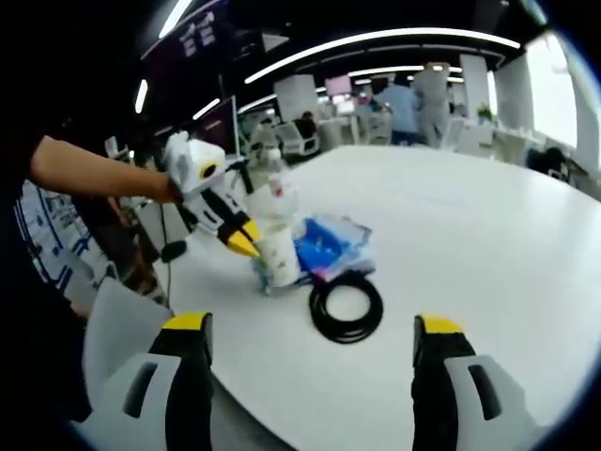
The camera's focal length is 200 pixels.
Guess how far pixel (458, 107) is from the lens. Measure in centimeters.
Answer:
around 332.6 cm
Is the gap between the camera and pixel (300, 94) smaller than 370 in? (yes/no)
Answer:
yes
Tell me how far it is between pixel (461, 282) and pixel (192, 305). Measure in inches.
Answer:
around 18.7 in
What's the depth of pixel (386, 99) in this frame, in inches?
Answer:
around 83.2 in
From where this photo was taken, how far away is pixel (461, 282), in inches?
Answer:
around 9.3 in
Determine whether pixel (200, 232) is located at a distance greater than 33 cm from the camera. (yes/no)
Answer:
yes
